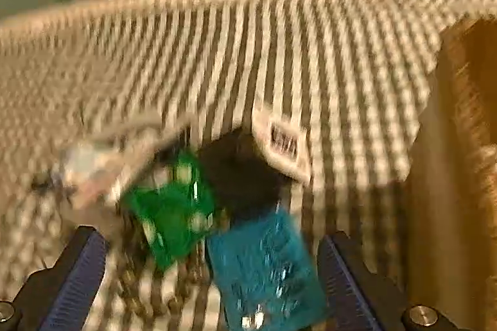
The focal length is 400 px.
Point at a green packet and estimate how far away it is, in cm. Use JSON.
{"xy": [174, 206], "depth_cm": 28.9}
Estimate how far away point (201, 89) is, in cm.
42.6
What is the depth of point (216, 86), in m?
0.429
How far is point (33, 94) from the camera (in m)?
0.508
